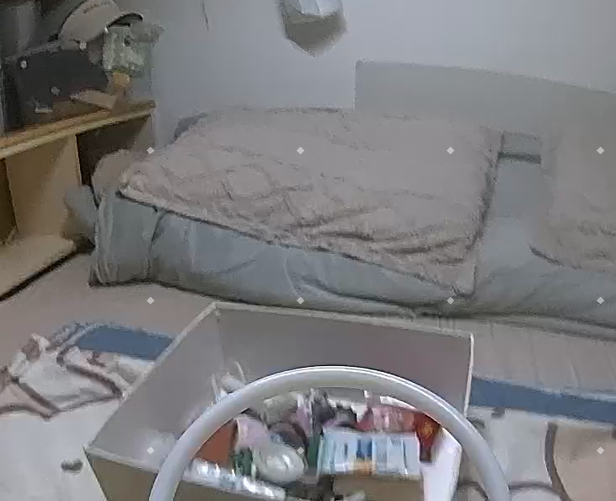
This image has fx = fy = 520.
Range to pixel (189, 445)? It's 12 cm away.
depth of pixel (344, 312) Estimated at 88 cm.
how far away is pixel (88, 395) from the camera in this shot Estimated at 63 cm.
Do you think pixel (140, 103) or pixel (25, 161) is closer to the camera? Pixel (25, 161) is closer.
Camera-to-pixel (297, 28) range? About 123 cm from the camera.
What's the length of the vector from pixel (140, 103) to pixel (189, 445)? ~136 cm
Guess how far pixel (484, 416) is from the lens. It's roughly 55 cm from the lens.
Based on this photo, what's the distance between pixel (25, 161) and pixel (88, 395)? approx 79 cm
